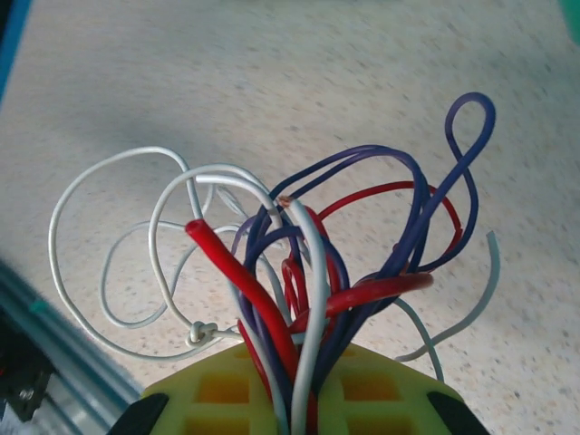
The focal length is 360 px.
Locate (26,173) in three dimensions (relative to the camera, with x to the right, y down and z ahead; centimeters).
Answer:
(-35.2, -6.3, 46.7)

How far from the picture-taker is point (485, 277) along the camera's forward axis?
0.20 meters

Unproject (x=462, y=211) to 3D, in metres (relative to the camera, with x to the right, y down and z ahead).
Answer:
(0.101, -0.006, 0.209)

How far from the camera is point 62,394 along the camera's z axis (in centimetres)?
37.0

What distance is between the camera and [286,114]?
27.8 cm

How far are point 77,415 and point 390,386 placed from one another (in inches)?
15.96

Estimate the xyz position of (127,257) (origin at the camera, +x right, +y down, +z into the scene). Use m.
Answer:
(-0.161, 0.036, 0.347)

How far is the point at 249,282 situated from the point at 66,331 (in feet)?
1.36

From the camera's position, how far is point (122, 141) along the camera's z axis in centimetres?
37.5

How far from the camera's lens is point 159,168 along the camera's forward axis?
1.122 feet

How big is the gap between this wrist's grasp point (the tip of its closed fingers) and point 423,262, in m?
0.15

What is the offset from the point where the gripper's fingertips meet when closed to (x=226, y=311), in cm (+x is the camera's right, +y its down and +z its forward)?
(-5.3, 3.7, 18.9)

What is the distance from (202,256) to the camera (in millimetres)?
301

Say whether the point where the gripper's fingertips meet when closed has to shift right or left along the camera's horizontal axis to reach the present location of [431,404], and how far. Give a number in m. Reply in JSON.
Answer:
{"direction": "right", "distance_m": 0.022}

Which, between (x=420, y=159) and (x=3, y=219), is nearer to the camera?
(x=420, y=159)

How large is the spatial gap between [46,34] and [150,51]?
24.0cm

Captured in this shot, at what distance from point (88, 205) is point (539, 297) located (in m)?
0.41

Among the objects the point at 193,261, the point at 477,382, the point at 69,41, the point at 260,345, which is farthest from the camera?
the point at 69,41

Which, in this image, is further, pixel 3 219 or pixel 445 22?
pixel 3 219

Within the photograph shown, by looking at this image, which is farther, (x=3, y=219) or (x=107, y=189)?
(x=3, y=219)

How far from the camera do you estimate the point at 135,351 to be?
32.5cm

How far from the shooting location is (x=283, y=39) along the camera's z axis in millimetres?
289

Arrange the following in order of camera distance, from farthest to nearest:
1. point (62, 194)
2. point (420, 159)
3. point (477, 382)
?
point (62, 194), point (420, 159), point (477, 382)

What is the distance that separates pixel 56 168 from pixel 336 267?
47.4cm

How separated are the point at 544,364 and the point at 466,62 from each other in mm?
178

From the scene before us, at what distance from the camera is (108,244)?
0.36 meters

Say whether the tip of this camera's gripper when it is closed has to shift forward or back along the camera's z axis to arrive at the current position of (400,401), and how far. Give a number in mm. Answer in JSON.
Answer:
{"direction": "back", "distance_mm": 33}
